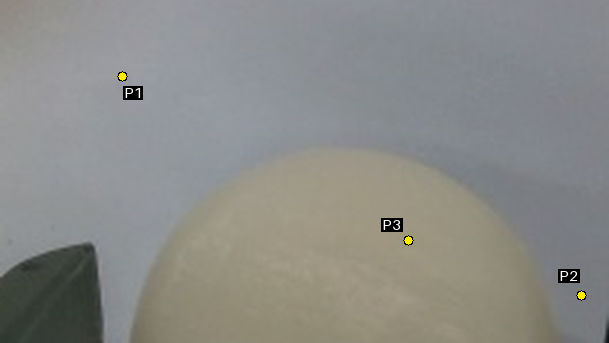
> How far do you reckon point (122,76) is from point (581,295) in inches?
Around 5 in, point to point.
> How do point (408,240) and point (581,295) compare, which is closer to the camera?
Point (408,240) is nearer.
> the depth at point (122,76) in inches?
The depth is 6 in.
